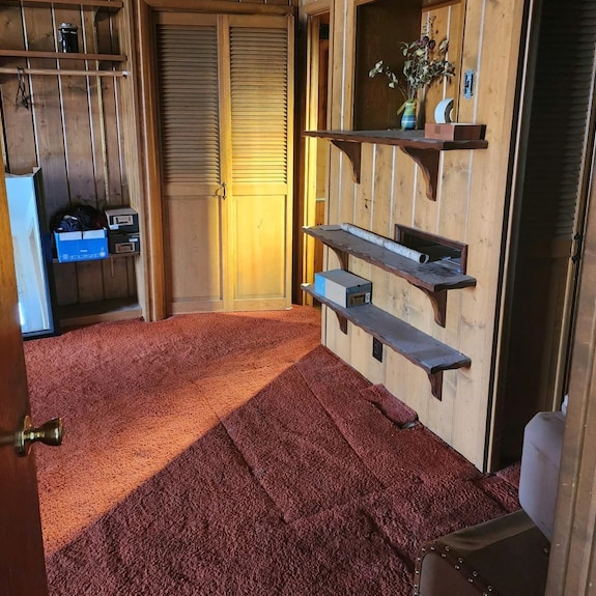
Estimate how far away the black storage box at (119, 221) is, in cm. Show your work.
Opposite edges: (105, 219), (138, 219)
Real size: about 22.0 cm
Size in the image = 138 - 105 = 33 px
Focal length: about 590 px
Distance = focal length * real size / size in the image = 590 * 22.0 / 33 = 393.3 cm
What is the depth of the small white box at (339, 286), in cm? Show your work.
Opposite edges: (314, 276), (372, 299)
Real size: about 32.3 cm
Size in the image = sqrt((372 - 314)^2 + (299 - 276)^2) = 62 px
Distance = focal length * real size / size in the image = 590 * 32.3 / 62 = 307.4 cm
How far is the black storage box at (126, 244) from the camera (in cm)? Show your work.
Opposite edges: (108, 243), (140, 243)
Real size: about 21.5 cm
Size in the image = 140 - 108 = 32 px
Distance = focal length * real size / size in the image = 590 * 21.5 / 32 = 396.4 cm
